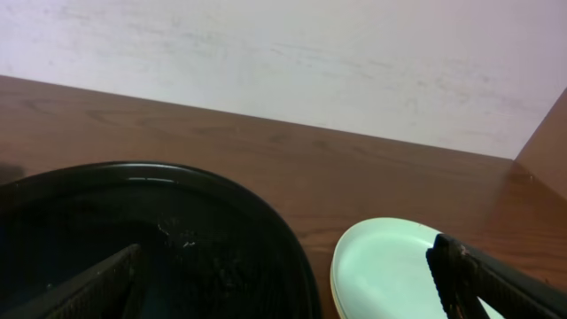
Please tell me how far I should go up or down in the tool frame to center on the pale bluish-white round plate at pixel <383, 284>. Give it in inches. It's 6.6 inches down in the gripper's frame.
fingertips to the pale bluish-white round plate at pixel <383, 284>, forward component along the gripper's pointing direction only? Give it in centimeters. Looks like 14.2 centimeters.
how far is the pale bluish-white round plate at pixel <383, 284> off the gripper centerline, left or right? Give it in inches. Estimate: 4.1 inches to the right.
